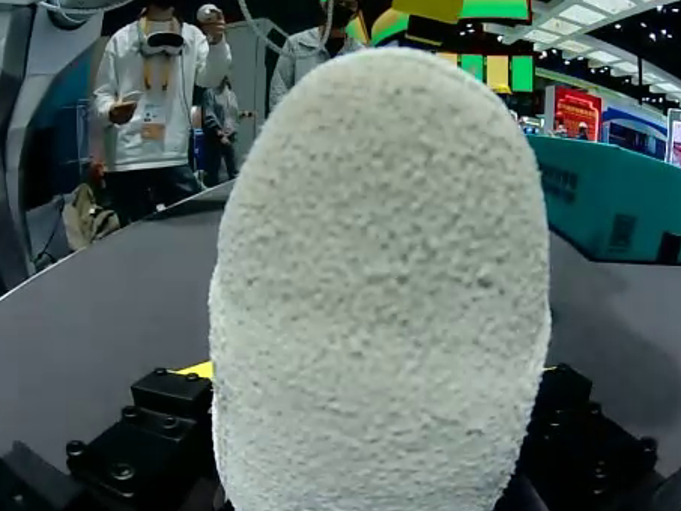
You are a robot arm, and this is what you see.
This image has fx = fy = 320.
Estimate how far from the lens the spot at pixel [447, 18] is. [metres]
0.069

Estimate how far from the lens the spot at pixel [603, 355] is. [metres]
0.149

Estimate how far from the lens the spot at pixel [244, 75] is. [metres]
4.643

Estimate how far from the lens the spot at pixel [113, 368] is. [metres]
0.143

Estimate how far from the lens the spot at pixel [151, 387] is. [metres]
0.073

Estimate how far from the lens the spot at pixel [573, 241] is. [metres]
0.348

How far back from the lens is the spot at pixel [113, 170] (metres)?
0.945

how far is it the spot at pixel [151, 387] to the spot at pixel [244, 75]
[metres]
5.736

